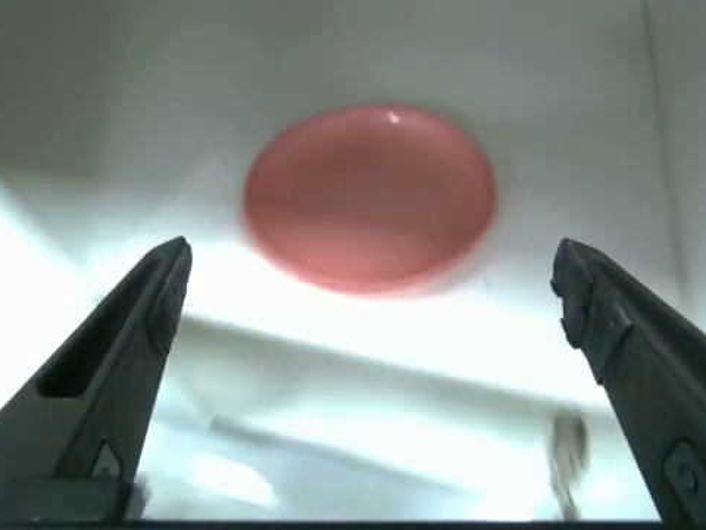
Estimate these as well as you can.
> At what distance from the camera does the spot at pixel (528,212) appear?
13.1 inches
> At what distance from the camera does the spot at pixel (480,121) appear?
14.7 inches
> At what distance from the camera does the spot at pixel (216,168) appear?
14.5 inches
